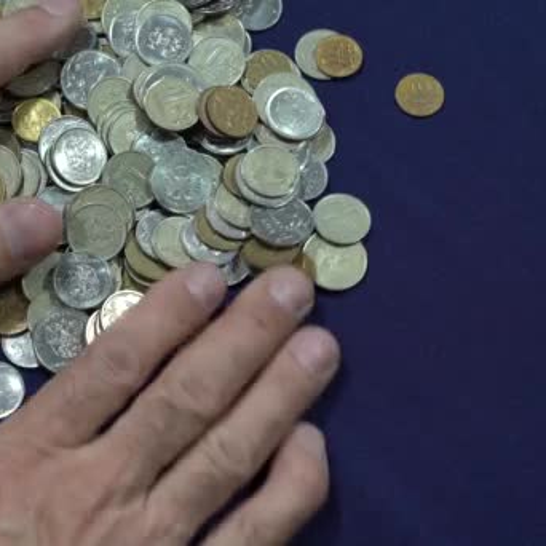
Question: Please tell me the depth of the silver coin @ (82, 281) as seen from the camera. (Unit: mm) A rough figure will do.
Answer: Somewhere near 473mm.

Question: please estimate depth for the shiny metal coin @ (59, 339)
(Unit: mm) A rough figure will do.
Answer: 469mm or so.

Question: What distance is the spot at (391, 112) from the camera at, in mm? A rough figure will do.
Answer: 499mm or so.

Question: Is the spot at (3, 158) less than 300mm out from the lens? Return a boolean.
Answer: false

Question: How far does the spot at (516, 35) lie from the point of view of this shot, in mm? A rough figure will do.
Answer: Its depth is about 514mm.

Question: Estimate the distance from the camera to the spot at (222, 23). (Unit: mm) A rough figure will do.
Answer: Somewhere near 506mm.

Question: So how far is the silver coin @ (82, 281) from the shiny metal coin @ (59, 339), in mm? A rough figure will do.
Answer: ~21mm

